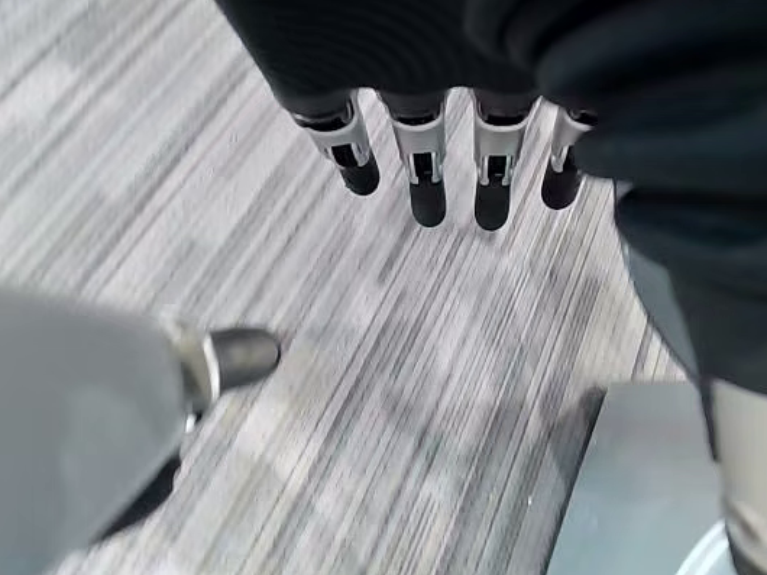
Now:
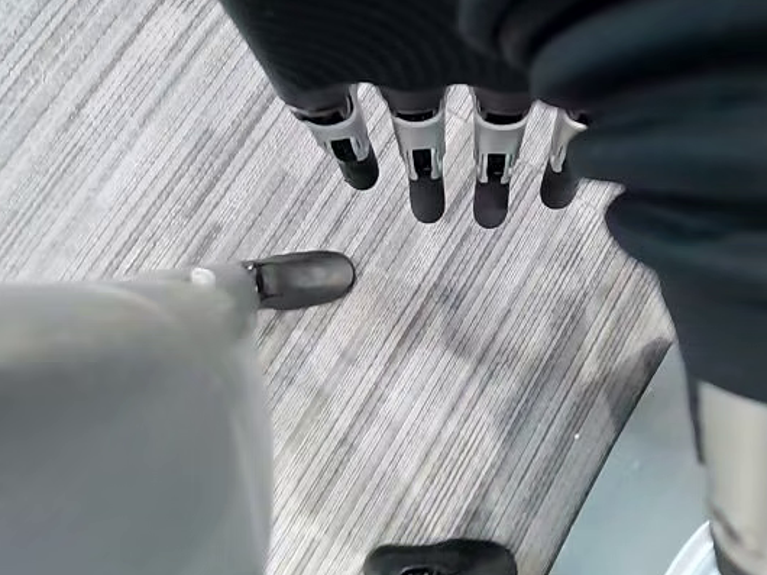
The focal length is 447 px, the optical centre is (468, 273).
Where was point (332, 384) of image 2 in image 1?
[254, 485]
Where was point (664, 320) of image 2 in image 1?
[597, 366]
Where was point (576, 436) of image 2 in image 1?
[529, 501]
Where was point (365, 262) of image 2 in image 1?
[291, 337]
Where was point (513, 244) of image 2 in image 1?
[449, 304]
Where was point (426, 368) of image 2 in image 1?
[366, 449]
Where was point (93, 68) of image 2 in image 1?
out of view
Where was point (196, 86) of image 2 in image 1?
[80, 149]
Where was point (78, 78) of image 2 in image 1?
out of view
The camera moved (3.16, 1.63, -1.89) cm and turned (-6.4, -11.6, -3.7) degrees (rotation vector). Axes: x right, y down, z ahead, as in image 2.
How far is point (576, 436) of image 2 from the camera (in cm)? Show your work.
Match in image 1: (529, 501)
Lens distortion: small
With the camera's turn undone = (529, 501) rotated by (6.4, 11.6, 3.7) degrees = (606, 456)
Shift in x = 606 - 576 = 30 px
Pixels from centre = 606 - 468 = 138 px
Depth = (focal length · move right - pixels from centre · move ahead) / shift = (447 · 3.16 - 138 · (-1.89)) / 30 = (1412.52 - (-260.82)) / 30 = 1673.34 / 30 = 55.8 cm
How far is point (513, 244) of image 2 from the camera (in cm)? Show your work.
Match in image 1: (449, 304)
Lens distortion: small
With the camera's turn undone = (449, 304) rotated by (6.4, 11.6, 3.7) degrees = (540, 256)
Shift in x = 540 - 513 = 27 px
Pixels from centre = 540 - 468 = 72 px
Depth = (focal length · move right - pixels from centre · move ahead) / shift = (447 · 3.16 - 72 · (-1.89)) / 27 = (1412.52 - (-136.08)) / 27 = 1548.6 / 27 = 57.4 cm
